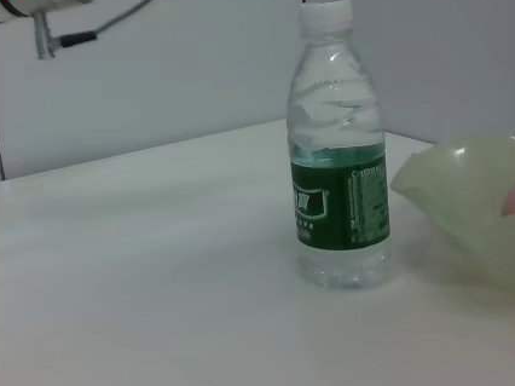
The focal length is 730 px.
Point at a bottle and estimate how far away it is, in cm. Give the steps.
Position in the image: (334, 116)
Edge pixels: (327, 4), (347, 289)
Span in the image = sqrt((347 - 327)^2 + (289 - 4)^2) = 286 px
Actual span ≈ 17.5 cm
Distance from the camera = focal length * actual span / span in the image = 730 * 17.5 / 286 = 44.7 cm
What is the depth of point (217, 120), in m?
0.90
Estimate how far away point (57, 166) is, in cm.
84.2
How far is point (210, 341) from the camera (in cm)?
41.6
